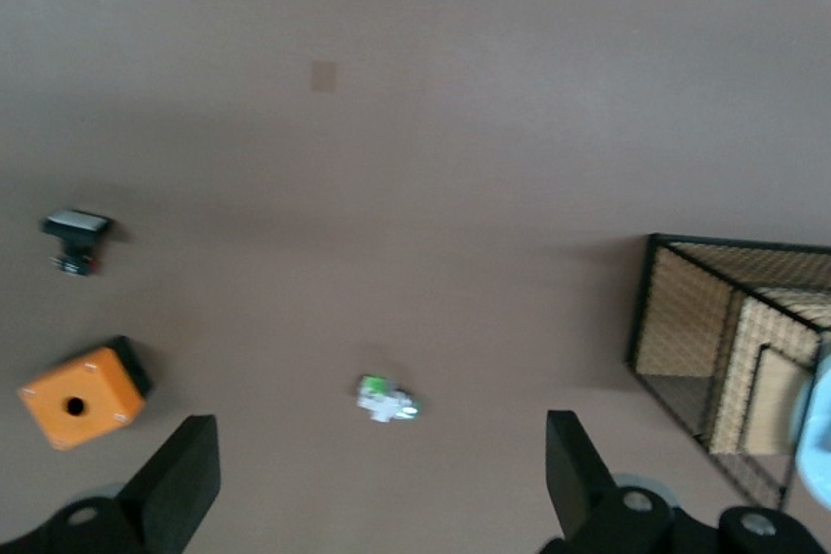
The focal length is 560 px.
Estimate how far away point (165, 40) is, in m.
0.525
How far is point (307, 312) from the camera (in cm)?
59.7
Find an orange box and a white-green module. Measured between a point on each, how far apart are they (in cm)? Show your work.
Orange box: pixel (82, 392), depth ~ 53.2 cm
White-green module: pixel (389, 399), depth ~ 58.9 cm
Offset across the image ~ 29.4 cm
Depth offset = 58.9 - 53.2 = 5.7 cm
Distance = sqrt(offset across the image**2 + depth offset**2) = sqrt(29.4**2 + 5.7**2) = 29.9 cm
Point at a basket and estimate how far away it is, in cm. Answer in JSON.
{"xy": [705, 339], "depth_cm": 52.1}
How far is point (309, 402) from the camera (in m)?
0.621
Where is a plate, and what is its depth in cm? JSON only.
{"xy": [830, 415], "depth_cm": 47.0}
